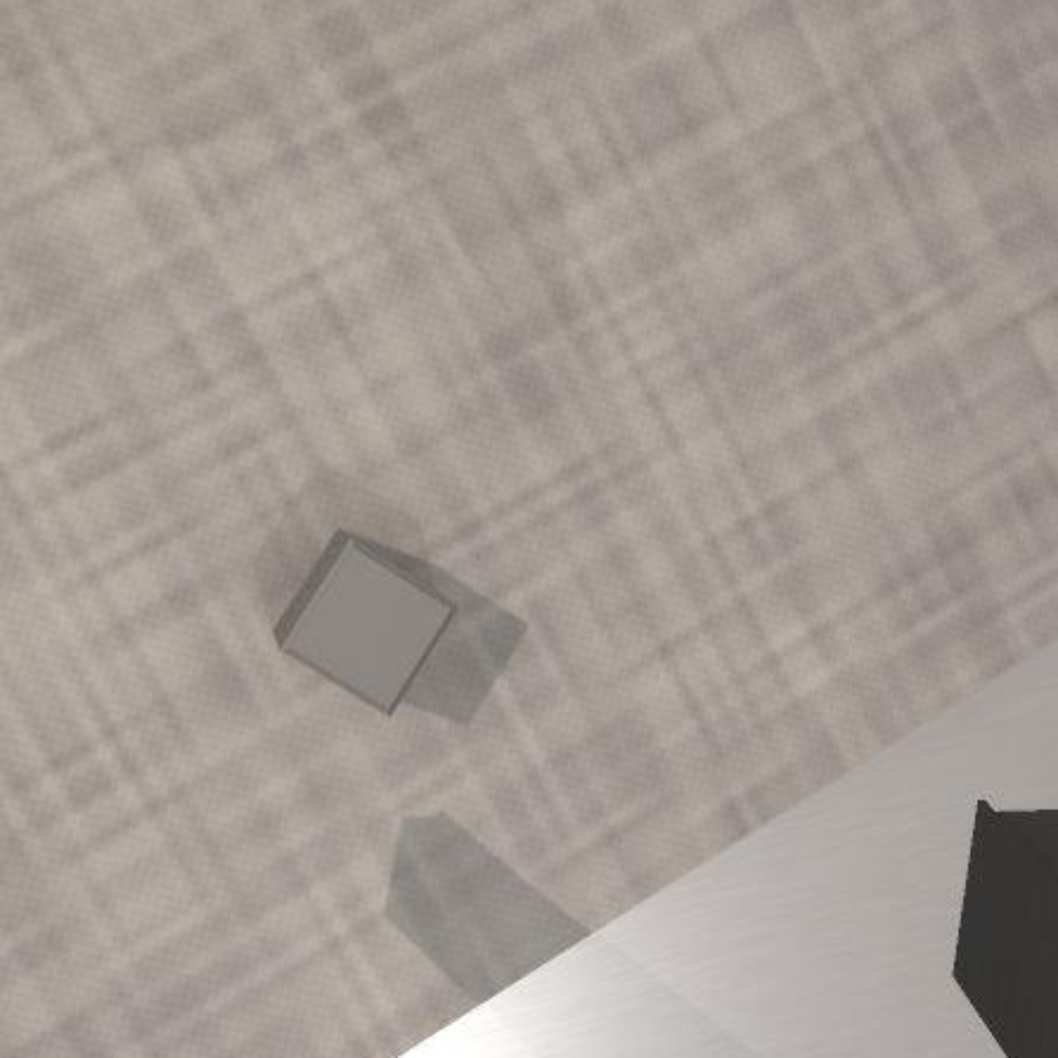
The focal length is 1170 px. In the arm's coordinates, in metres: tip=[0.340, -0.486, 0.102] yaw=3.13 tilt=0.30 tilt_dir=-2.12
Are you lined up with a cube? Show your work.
Cube: pixel (363, 623)
Spot straight below the gripper: (299, 678)
Offset right in the picture ≈ 0.008 m
Offset up in the picture ≈ 0.011 m
Picture right, in the arm's axes = (cos(yaw), sin(yaw)) = (cos(3.13), sin(3.13)) = (-1.000, 0.012)
Picture up, in the arm's axes = (-sin(yaw), cos(yaw)) = (-0.012, -1.000)
Move = offset right * picture right + offset up * picture up = 0.008 * (-1.000, 0.012) + 0.011 * (-0.012, -1.000) = (-0.008, -0.011) m
Goal = tip + move = (0.340, -0.486) + (-0.008, -0.011) = (0.332, -0.497) m
Length of the move = sqrt((-0.008)^2 + (-0.011)^2) = 0.014 m
Lined up (within 0.02 m)? 0.014 < 0.02, so yes
